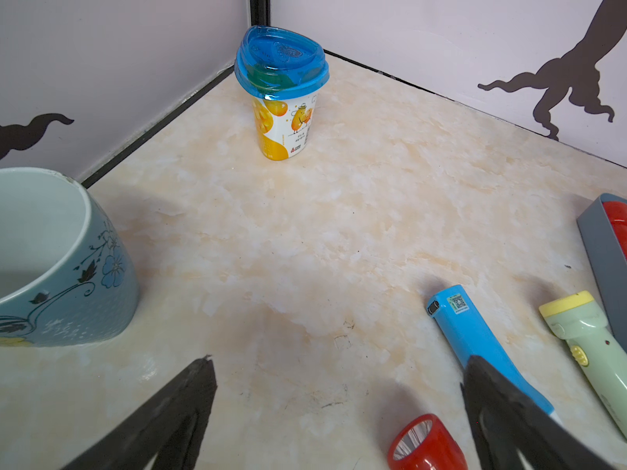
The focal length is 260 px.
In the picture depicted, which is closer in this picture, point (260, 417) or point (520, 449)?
point (520, 449)

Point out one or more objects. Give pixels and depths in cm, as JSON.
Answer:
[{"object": "pale green flashlight", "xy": [607, 378], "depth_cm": 21.1}]

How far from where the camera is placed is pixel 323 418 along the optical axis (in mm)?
199

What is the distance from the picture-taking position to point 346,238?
286 mm

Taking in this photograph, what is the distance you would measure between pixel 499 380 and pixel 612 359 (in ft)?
0.814

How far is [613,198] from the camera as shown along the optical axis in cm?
32.1

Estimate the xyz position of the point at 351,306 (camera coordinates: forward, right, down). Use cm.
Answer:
(24.6, 3.7, 6.3)

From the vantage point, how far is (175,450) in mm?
86

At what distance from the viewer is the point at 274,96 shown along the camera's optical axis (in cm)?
25.2

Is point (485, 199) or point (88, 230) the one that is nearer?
point (88, 230)

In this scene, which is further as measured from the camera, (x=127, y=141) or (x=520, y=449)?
(x=127, y=141)

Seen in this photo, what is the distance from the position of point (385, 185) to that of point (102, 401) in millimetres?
323

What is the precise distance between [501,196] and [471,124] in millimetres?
161

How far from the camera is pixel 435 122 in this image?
1.410ft

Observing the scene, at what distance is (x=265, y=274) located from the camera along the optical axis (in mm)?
254

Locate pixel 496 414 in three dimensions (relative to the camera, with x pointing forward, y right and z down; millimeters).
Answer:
(77, 56, 51)

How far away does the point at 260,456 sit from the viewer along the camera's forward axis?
0.186m

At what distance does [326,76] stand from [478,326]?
0.888 feet
